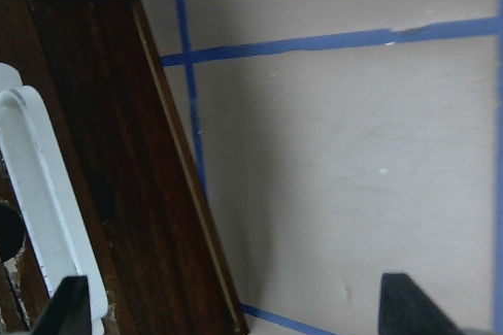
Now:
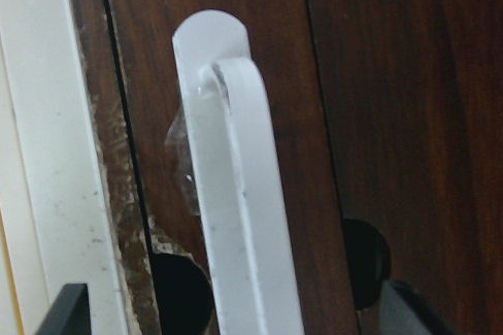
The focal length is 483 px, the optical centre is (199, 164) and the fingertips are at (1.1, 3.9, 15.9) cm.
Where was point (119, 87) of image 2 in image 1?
out of view
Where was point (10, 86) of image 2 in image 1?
out of view
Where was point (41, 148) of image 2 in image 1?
out of view
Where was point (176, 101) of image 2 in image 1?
out of view
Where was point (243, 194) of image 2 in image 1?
[40, 151]
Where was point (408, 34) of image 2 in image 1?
[102, 76]
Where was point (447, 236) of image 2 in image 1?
[139, 177]
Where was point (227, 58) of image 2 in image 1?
[16, 86]
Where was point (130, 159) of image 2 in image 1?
out of view
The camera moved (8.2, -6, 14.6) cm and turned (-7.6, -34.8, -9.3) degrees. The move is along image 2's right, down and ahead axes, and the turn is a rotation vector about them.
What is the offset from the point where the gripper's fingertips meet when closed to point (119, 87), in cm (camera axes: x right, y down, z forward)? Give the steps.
Same point in image 1: out of view, so can't triangulate
Depth by eye ≈ 18.6 cm
Right of the camera = (x - centre x) · depth / focal length = (119 - 199) · 18.6 / 483 = -3.1 cm
Down from the camera = (y - centre y) · depth / focal length = (87 - 164) · 18.6 / 483 = -3.0 cm
Offset = (right, down, depth) - fingertips = (-3.1, -3.0, 18.6) - (1.1, 3.9, 15.9) = (-4.2, -6.9, 2.7) cm
Is that point where the fingertips would close? no
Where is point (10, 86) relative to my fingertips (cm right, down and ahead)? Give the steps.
Same point in image 1: out of view, so can't triangulate
Depth by eye ≈ 18.3 cm
Right of the camera = (x - centre x) · depth / focal length = (10 - 199) · 18.3 / 483 = -7.2 cm
Down from the camera = (y - centre y) · depth / focal length = (86 - 164) · 18.3 / 483 = -3.0 cm
Offset = (right, down, depth) - fingertips = (-7.2, -3.0, 18.3) - (1.1, 3.9, 15.9) = (-8.3, -6.9, 2.4) cm
Is that point where the fingertips would close? no
